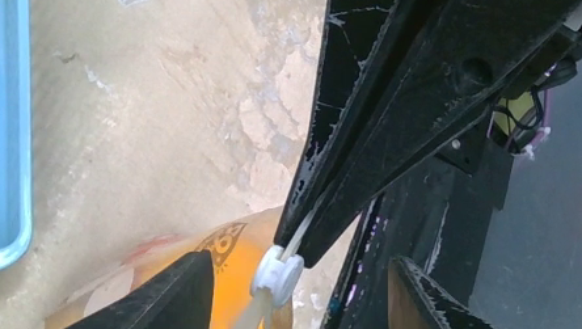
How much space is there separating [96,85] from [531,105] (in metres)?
0.434

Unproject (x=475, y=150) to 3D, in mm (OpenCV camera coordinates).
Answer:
(180, -14, 541)

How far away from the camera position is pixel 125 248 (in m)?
0.389

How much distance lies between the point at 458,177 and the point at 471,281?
97 millimetres

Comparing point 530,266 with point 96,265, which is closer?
point 96,265

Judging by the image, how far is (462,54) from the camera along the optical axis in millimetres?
118

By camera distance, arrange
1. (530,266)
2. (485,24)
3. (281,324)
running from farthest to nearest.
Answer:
(530,266) > (281,324) > (485,24)

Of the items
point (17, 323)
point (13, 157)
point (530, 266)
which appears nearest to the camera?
point (13, 157)

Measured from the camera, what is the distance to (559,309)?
532 mm

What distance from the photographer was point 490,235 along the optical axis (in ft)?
1.711

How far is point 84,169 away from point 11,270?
7.8 cm

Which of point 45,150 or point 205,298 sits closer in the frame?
point 205,298

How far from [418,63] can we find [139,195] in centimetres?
31.3

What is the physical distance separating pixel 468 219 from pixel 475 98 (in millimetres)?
417

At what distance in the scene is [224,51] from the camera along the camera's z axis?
466 mm

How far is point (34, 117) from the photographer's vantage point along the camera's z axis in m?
0.388

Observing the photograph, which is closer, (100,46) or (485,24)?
(485,24)

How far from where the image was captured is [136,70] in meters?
0.429

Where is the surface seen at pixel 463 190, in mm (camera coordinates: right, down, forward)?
(163, 25, 523)

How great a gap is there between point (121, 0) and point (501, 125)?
37.7 centimetres

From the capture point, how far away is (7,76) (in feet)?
1.241

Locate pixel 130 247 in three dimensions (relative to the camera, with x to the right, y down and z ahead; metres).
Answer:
(-0.108, 0.056, 0.390)

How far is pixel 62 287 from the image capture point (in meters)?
0.365
